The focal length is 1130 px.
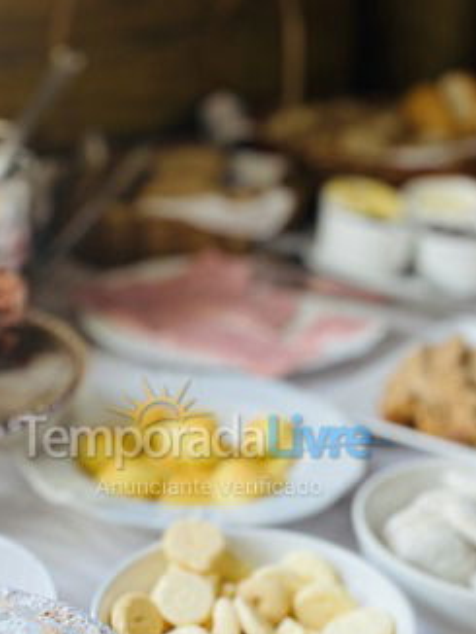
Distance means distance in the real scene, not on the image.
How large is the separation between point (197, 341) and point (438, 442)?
0.34 meters

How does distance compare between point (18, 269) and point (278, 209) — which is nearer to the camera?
point (18, 269)

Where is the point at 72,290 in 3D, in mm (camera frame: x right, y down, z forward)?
(-206, -32, 1416)

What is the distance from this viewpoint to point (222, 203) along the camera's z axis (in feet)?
5.26

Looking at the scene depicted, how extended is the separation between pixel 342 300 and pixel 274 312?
183 mm

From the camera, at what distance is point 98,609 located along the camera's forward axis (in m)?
0.71

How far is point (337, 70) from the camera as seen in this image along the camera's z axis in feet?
8.00

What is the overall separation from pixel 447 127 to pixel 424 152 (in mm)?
166

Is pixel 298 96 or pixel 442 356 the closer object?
pixel 442 356

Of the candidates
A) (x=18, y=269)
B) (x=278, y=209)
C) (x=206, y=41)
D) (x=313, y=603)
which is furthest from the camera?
(x=206, y=41)

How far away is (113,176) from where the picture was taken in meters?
1.59

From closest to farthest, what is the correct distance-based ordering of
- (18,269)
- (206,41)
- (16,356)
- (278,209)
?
(16,356) → (18,269) → (278,209) → (206,41)

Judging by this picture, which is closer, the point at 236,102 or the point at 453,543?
the point at 453,543

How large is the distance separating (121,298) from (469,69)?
1.36 m

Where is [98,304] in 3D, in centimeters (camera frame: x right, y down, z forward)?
(-17, -1, 136)

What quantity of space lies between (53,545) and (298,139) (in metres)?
1.06

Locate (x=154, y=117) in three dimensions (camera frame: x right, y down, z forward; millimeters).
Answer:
(-142, -334, 1952)

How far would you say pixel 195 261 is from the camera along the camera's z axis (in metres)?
1.52

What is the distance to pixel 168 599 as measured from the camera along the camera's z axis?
72 cm

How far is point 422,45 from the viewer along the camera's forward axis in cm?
235

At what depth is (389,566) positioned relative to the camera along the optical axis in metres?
0.80

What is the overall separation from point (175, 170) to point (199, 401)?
0.65 metres

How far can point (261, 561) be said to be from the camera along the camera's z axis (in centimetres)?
81
